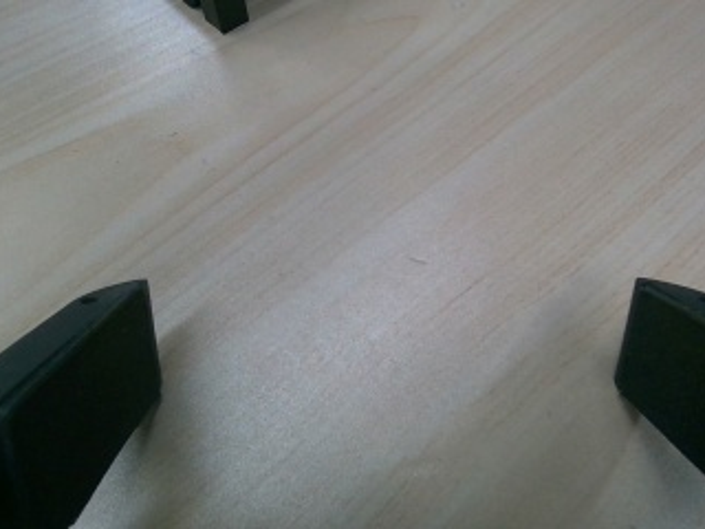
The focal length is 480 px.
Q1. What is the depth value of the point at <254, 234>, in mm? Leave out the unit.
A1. 148

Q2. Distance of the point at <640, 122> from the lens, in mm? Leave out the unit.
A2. 173

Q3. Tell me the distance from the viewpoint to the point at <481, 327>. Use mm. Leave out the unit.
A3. 135

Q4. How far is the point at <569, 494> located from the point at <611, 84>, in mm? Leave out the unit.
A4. 148

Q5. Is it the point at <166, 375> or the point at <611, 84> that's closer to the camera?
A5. point at <166, 375>

